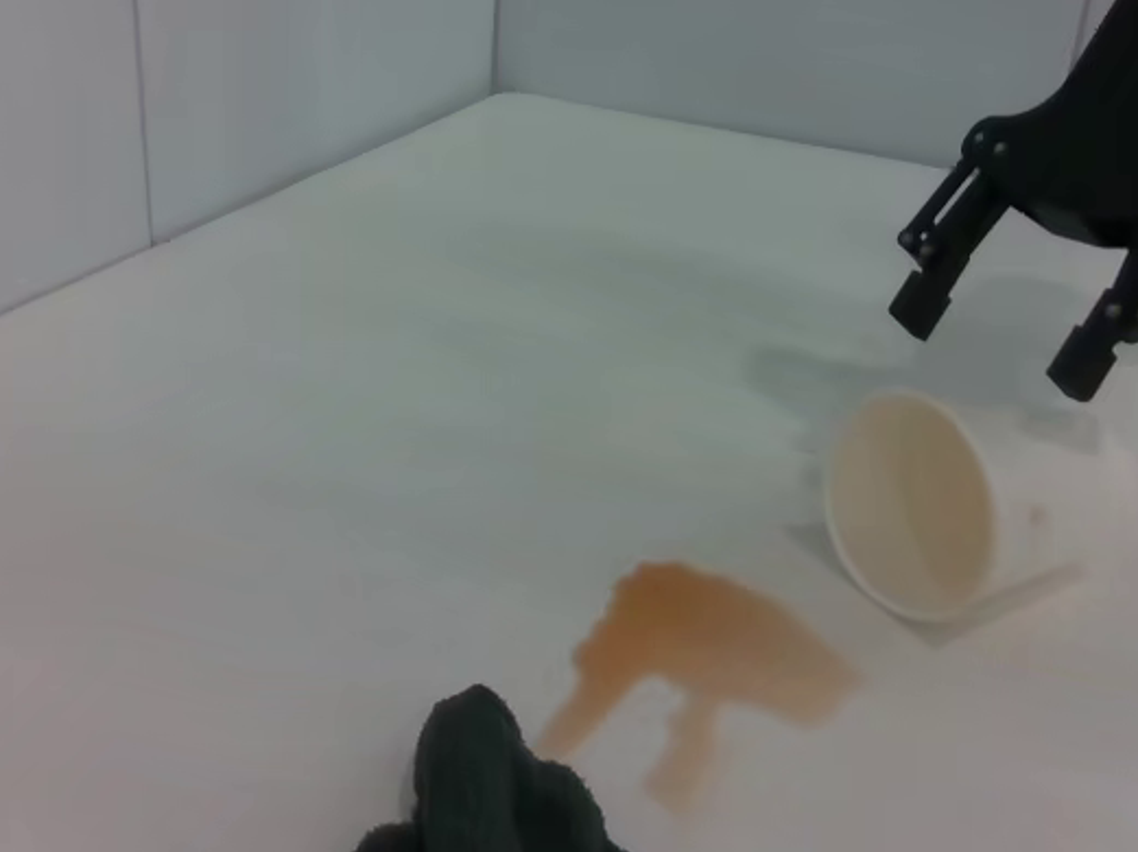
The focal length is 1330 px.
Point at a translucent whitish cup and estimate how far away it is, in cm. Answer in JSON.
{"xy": [957, 503], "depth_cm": 44.2}
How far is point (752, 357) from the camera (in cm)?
60.5
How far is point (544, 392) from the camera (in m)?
0.559
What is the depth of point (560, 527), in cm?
46.8
